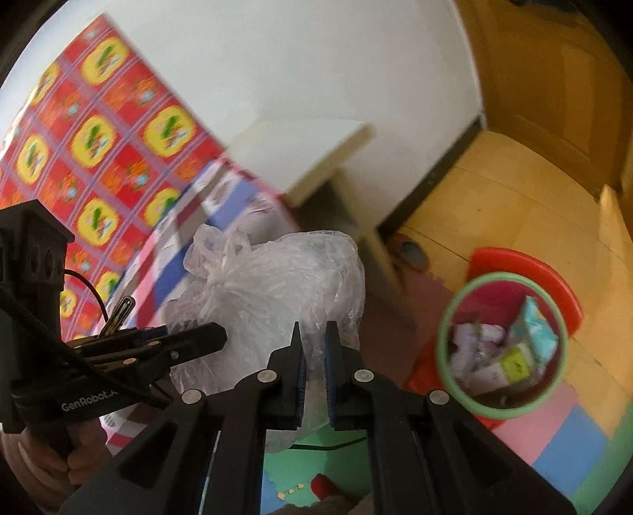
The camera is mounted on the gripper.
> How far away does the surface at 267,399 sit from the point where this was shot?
6.9 cm
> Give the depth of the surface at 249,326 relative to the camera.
14.4 cm
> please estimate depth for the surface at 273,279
15.0 cm
